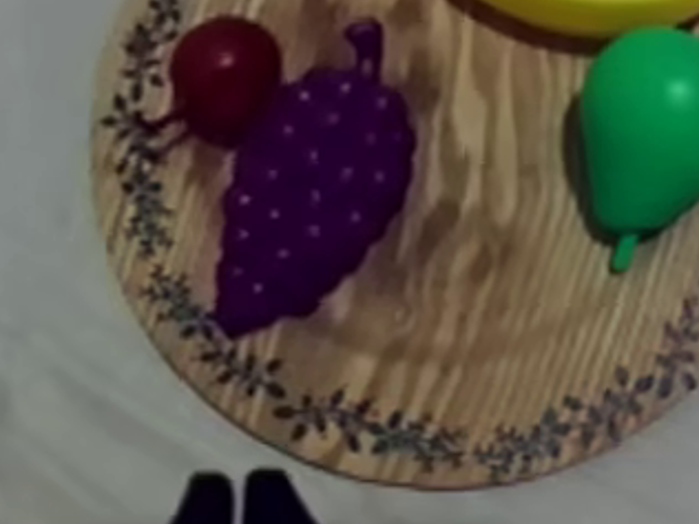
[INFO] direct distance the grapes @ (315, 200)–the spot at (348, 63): 0.085 metres
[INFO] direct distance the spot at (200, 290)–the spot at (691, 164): 0.220 metres
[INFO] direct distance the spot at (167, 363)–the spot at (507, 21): 0.224 metres
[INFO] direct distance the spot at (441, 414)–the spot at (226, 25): 0.193 metres
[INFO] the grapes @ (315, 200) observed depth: 0.347 metres
